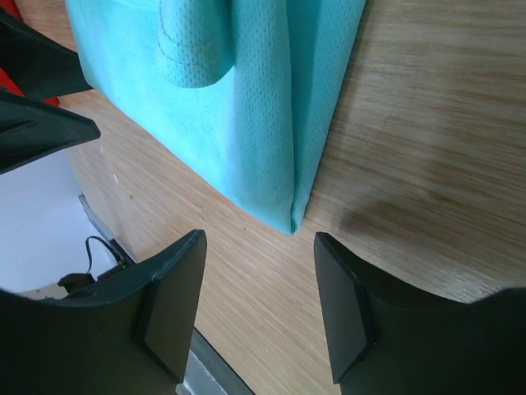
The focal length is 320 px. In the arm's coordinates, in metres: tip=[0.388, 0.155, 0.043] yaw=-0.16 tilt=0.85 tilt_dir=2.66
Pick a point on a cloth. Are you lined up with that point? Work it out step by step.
Cloth: at (233, 81)
Spot straight below the gripper: (277, 224)
Error right in the image ≈ -0.006 m
Error up in the image ≈ 0.070 m
Image right, in the arm's axes = (cos(yaw), sin(yaw)) = (cos(-0.16), sin(-0.16)) = (0.987, -0.159)
Image up, in the arm's axes = (-sin(yaw), cos(yaw)) = (0.159, 0.987)
Move = error right × image right + error up × image up = -0.006 × (0.987, -0.159) + 0.070 × (0.159, 0.987) = (0.005, 0.070) m
New position = tip + move = (0.388, 0.155) + (0.005, 0.070) = (0.393, 0.225) m
Distance to move = √(0.005² + 0.070²) = 0.070 m
Lined up (within 0.02 m)? 0.070 ≥ 0.02, so no
